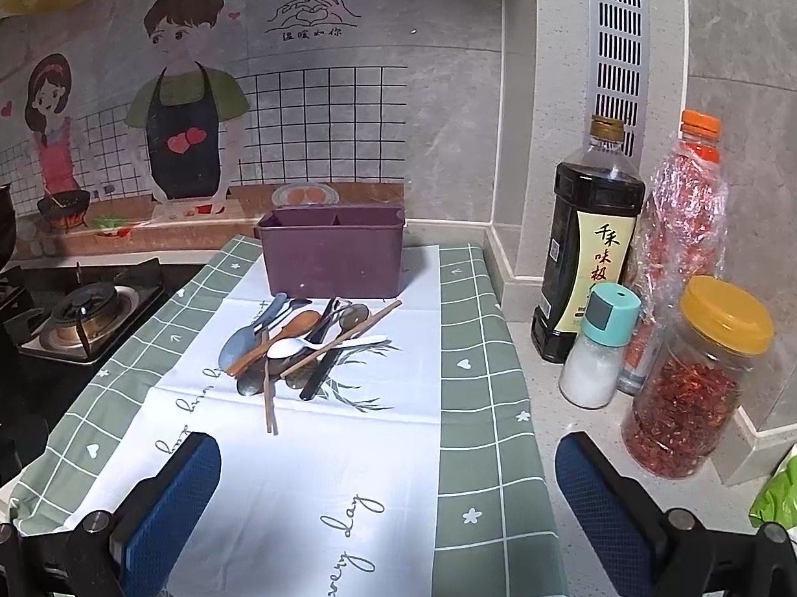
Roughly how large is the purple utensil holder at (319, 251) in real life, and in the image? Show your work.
Real span ≈ 18.0 cm
Opposite edges: (263, 251), (401, 251)
Apparent span = 401 - 263 = 138 px
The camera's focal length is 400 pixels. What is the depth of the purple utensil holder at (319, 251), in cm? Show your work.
Distance from the camera = focal length × real span / apparent span = 400 × 18.0 / 138 = 52.2 cm
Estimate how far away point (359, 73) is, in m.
0.525
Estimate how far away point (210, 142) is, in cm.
59.6
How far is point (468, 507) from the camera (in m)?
0.262
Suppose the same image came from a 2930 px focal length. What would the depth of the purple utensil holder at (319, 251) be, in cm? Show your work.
Distance from the camera = focal length × real span / apparent span = 2930 × 18.0 / 138 = 382.2 cm
